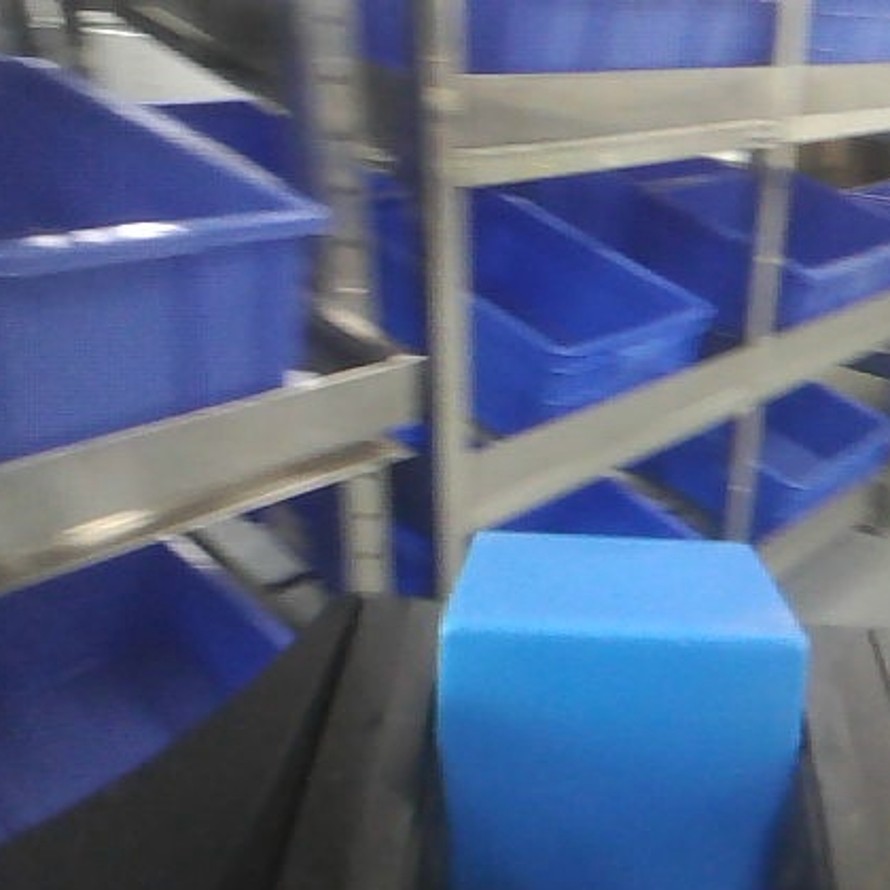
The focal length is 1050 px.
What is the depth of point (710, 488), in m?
1.878
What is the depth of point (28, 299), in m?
0.654
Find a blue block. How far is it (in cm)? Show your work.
Pixel: (619, 742)
Opposite edges: (438, 743), (796, 758)
Apparent size = √((796 − 438)² + (758 − 743)²) = 358 px
Real size ≈ 3.2 cm
Distance from the camera = focal length × real size / apparent size = 1050 × 3.2 / 358 = 9.4 cm
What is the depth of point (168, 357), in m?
0.771
